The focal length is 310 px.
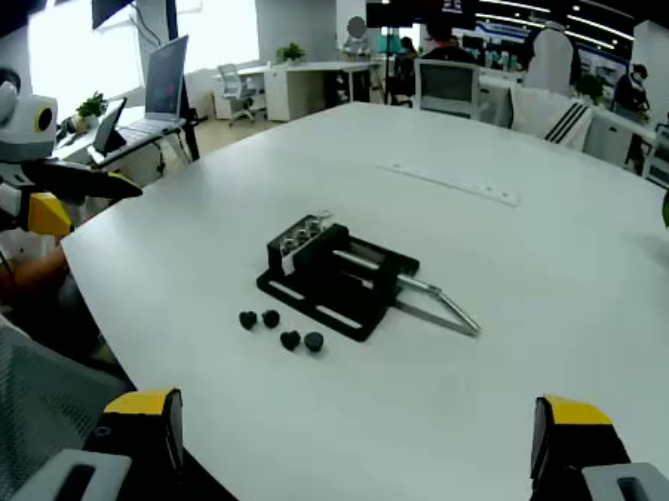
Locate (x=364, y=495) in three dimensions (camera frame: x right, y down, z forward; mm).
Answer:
(19, 176, 174)

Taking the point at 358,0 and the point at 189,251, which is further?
the point at 358,0

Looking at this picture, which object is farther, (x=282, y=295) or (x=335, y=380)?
(x=282, y=295)

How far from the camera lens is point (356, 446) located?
0.677 feet

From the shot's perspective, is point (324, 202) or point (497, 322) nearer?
point (497, 322)

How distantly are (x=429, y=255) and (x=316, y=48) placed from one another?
18.103 feet

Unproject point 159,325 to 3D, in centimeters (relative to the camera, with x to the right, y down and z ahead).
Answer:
(-19.8, 8.4, 30.9)

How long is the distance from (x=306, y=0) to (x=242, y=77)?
203.6 cm

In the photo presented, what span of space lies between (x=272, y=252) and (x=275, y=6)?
16.957ft

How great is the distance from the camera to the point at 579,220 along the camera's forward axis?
16.83 inches

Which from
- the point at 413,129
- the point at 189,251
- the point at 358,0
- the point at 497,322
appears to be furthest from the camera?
the point at 358,0

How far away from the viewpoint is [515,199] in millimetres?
485

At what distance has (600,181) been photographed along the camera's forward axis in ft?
1.817

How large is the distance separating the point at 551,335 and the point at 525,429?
11.5cm

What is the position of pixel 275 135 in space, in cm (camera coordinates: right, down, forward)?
(-16.7, -31.9, 82.4)

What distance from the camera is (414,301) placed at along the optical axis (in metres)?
0.320

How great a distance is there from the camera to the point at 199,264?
39.2cm

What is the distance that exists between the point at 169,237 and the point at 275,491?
396 millimetres

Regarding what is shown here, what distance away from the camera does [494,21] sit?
3.741 meters

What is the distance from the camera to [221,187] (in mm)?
576

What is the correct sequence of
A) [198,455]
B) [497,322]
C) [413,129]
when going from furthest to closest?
[413,129], [497,322], [198,455]

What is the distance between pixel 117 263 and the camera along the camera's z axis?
0.402 metres

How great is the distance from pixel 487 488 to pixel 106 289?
1.600ft
